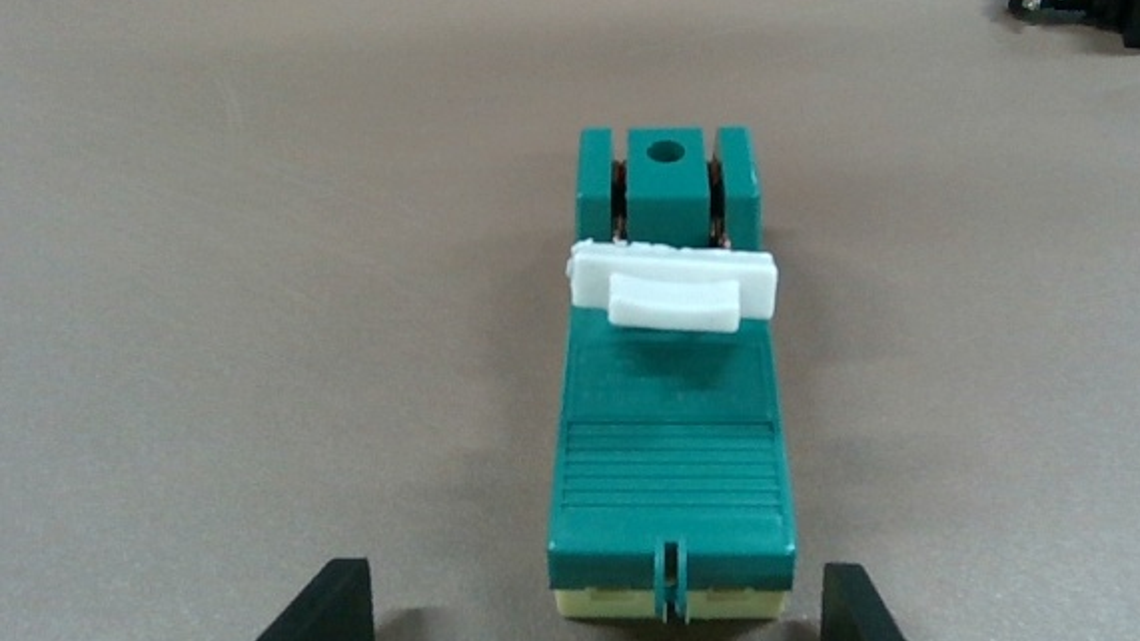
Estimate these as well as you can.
I'm wondering whether the load switch is less wide than 1 in. no
Length of the load switch in inches? 4.3 in
From this vantage point, how far off is the load switch in inches? 5.8 in
